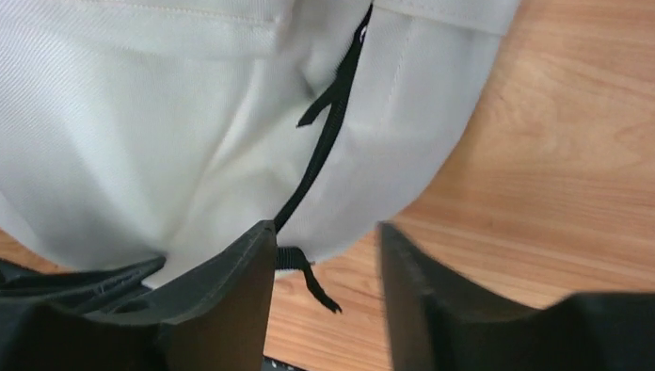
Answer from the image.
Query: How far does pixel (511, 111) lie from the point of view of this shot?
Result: ~166mm.
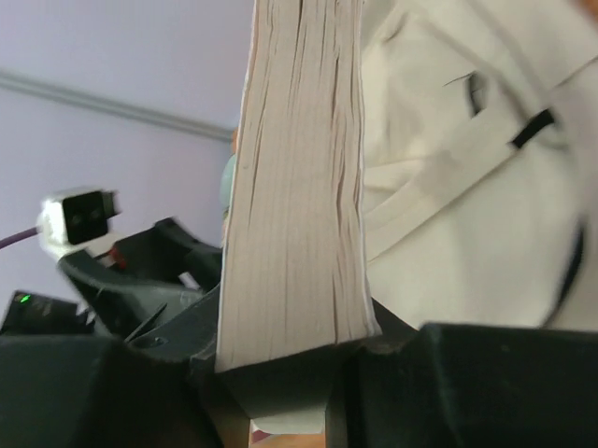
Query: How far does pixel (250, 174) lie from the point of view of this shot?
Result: ~86mm.
